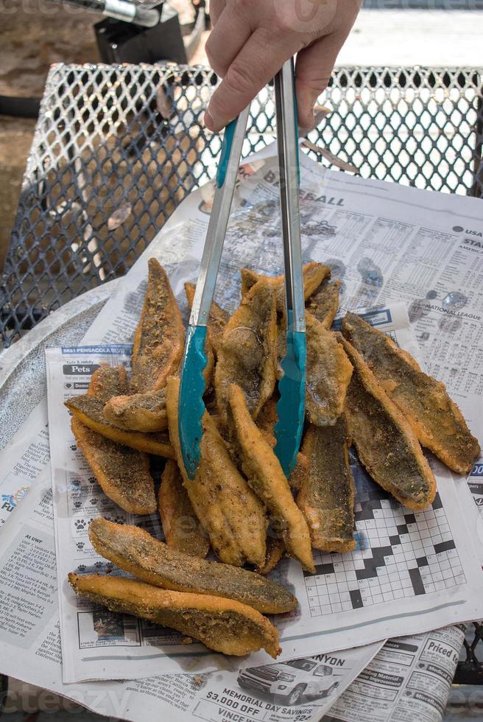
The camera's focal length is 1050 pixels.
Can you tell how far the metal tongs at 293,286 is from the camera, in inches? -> Roughly 25.9 in
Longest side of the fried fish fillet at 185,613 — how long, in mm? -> Roughly 132 mm
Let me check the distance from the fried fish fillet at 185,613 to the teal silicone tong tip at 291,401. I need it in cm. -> Roughly 14.8 cm
